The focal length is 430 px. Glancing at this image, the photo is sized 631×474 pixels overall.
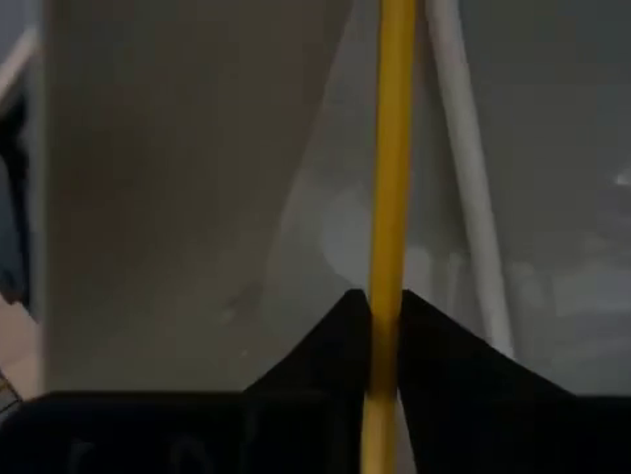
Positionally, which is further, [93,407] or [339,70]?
[339,70]

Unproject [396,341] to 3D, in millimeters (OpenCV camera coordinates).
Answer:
(18, 23, 93)

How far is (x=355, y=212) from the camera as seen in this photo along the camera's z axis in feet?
0.43

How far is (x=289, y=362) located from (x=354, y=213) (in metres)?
0.07

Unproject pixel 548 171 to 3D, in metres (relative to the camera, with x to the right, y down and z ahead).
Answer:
(0.060, -0.017, 0.105)

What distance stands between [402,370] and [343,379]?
0.03m

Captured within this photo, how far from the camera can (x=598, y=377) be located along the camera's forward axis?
4.58 inches

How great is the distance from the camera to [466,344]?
0.239ft

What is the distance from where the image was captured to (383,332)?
0.303 feet

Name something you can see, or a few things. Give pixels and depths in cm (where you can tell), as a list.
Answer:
- pale white pencil (463, 184): 11.3 cm
- long yellow pencil (392, 157)

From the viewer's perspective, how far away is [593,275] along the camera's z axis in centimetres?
10.8

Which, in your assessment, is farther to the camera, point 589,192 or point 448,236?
point 448,236

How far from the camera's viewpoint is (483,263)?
0.12 m

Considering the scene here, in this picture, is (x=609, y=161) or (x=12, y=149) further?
(x=12, y=149)

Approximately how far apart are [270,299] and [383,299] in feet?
0.25

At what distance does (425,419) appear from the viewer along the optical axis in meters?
0.08

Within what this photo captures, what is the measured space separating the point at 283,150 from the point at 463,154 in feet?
0.18

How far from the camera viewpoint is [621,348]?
11.1 centimetres
